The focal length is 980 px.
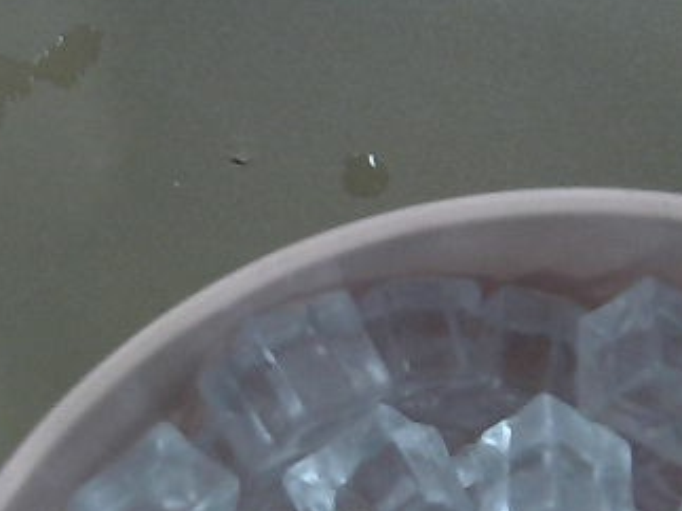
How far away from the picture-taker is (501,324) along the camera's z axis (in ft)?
0.567

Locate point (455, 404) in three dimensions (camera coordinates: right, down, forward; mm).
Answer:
(20, 26, 173)

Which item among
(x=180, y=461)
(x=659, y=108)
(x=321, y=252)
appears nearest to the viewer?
(x=321, y=252)

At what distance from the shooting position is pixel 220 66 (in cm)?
23.3

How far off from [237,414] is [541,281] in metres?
0.056

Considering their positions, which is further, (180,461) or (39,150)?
(39,150)

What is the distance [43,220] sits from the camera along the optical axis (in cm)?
23.3

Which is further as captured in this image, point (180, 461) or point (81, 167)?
point (81, 167)

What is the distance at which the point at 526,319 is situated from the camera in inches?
6.78

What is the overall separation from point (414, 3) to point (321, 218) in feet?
0.179

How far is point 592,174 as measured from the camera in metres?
0.230

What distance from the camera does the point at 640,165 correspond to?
0.230 m

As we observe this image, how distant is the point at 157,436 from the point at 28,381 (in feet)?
0.258

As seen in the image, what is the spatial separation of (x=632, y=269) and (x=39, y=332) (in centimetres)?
14.3

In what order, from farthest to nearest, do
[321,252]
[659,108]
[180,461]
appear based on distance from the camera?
[659,108] → [180,461] → [321,252]

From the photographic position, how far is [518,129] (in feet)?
0.757

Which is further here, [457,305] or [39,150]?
[39,150]

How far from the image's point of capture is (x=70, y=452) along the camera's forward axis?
146 millimetres

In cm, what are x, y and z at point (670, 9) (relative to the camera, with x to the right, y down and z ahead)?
(7.6, -5.7, 23.1)

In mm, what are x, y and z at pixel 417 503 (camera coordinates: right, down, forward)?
(13, 44, 171)

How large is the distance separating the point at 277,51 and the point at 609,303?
105mm

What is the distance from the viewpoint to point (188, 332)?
0.138 m

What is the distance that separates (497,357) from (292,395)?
0.122 ft
